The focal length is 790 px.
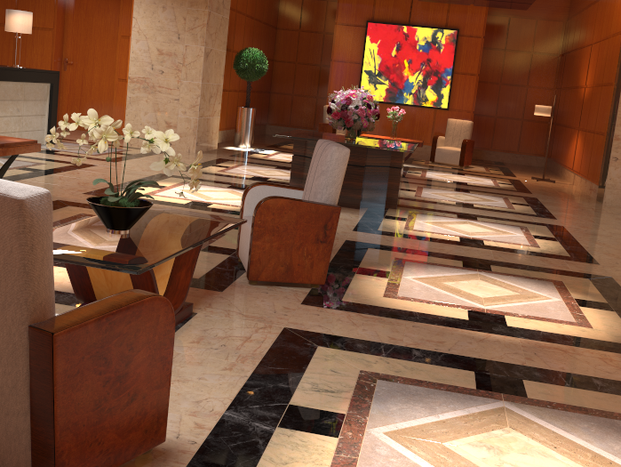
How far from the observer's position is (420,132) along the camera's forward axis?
17.2 meters

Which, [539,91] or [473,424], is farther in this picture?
[539,91]

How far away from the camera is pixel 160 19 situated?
1300 centimetres

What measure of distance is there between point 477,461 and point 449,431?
0.25 metres

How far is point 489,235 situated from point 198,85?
661 centimetres

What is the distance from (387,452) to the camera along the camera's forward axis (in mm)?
3021

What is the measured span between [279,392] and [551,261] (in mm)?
4368

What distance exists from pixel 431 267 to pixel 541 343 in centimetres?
181

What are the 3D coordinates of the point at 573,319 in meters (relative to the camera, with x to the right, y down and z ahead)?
(1.73, 0.56, 5.24)

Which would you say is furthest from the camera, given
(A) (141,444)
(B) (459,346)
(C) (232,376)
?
(B) (459,346)

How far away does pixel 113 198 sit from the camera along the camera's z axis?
3778 mm

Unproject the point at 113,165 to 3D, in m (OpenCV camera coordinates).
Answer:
(-2.67, -0.93, 10.57)

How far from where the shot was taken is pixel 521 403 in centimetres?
367

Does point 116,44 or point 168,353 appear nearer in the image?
point 168,353

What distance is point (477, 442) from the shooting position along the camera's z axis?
3196 mm

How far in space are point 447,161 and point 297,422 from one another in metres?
13.6

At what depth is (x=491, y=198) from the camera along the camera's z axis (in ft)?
37.6

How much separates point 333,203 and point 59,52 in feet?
37.5

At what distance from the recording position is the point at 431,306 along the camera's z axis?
517 cm

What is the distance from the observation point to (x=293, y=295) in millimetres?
5053

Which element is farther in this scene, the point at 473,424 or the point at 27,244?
the point at 473,424

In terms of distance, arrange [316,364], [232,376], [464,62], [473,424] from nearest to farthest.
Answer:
[473,424], [232,376], [316,364], [464,62]

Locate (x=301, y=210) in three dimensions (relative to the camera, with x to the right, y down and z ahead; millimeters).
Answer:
(-58, -151, 5118)
